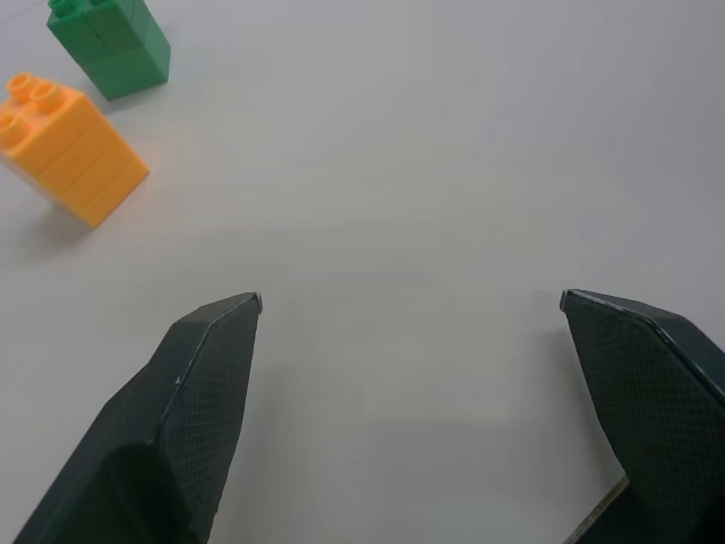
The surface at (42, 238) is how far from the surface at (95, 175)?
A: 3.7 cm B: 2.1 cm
A: 3.7 cm
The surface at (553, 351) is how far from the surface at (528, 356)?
0.6 cm
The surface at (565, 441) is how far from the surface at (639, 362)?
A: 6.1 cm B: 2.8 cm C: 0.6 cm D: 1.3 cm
B: 2.8 cm
